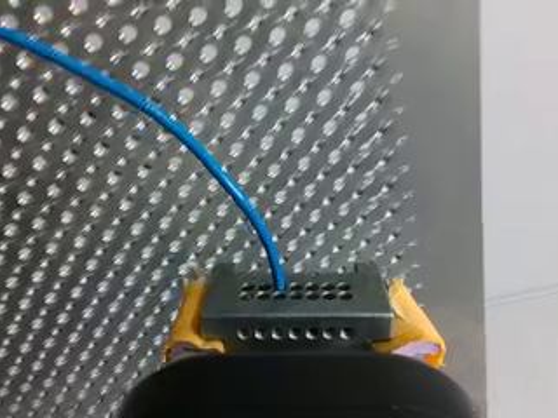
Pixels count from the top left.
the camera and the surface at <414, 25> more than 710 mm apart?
Nope
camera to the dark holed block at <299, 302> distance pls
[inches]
4.4
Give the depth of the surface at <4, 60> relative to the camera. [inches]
11.8
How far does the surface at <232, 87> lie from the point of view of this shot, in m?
0.312
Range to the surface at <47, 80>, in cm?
30.6
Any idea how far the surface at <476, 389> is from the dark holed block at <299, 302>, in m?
0.404
